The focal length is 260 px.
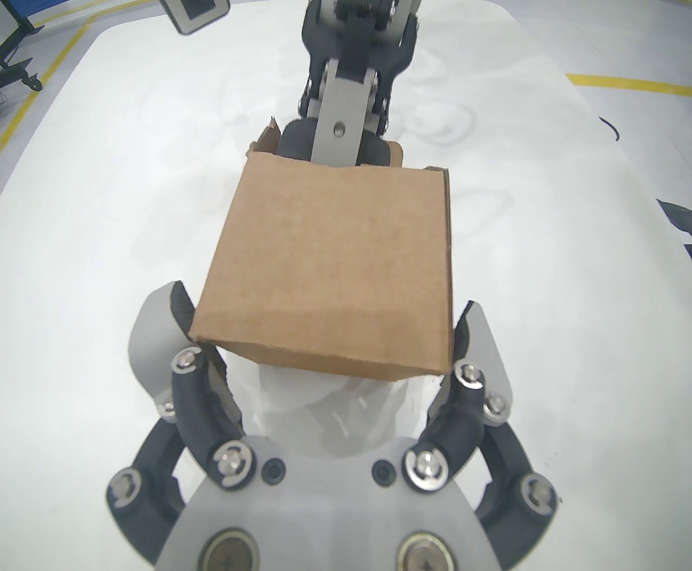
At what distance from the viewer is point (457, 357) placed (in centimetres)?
9.1

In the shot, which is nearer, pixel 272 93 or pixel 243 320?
pixel 243 320

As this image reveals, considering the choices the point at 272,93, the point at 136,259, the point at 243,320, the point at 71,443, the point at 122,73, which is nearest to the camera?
the point at 243,320

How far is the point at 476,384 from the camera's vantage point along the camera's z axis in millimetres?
78

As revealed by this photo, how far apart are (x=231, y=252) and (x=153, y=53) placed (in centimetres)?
38.9

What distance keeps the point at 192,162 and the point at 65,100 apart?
225mm

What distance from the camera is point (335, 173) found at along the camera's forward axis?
0.11m

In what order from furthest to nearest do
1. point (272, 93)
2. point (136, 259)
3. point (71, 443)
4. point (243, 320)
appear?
point (272, 93)
point (136, 259)
point (71, 443)
point (243, 320)

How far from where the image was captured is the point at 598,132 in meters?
0.23

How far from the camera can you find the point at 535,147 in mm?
219

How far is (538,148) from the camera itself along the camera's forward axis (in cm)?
21.9

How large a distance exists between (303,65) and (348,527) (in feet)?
1.18

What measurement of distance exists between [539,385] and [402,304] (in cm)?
12.5

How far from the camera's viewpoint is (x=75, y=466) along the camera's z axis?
0.428ft

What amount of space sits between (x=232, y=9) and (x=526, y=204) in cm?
44.9

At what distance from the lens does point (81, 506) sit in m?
0.12

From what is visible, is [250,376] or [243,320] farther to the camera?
[250,376]

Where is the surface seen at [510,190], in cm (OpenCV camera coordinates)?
(14.3, -8.0, 20.0)

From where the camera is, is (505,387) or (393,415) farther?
(393,415)

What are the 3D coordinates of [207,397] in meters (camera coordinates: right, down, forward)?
(-0.035, 0.030, 0.072)

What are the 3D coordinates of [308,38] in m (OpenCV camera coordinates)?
(-0.009, -0.106, 0.104)

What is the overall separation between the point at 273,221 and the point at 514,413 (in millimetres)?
159

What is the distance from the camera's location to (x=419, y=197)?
10.0cm
